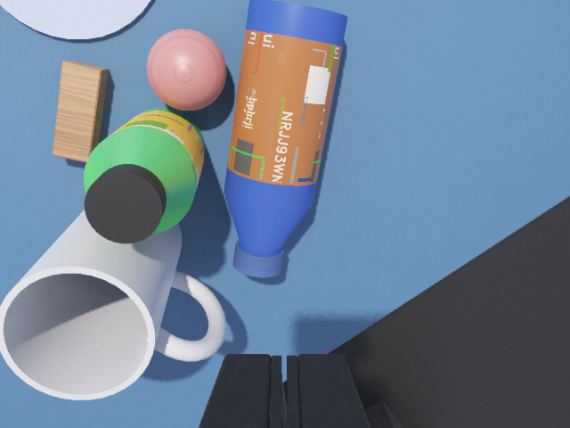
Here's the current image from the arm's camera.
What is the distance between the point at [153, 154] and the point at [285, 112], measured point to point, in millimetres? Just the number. 74
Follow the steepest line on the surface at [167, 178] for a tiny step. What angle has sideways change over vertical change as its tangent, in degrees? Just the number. 27
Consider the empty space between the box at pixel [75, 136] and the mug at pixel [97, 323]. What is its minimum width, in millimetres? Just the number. 23
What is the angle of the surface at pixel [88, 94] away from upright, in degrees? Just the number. 90
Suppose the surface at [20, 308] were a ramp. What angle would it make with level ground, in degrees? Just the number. 90
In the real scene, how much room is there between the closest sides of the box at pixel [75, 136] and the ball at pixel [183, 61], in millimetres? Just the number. 26
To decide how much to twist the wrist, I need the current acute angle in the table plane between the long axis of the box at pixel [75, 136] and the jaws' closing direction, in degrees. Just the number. 76
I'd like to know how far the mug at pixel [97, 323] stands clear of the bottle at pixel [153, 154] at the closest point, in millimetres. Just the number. 5
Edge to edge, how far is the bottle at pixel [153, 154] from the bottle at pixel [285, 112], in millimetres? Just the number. 14
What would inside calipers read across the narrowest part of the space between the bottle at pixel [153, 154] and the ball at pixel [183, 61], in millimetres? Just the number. 4
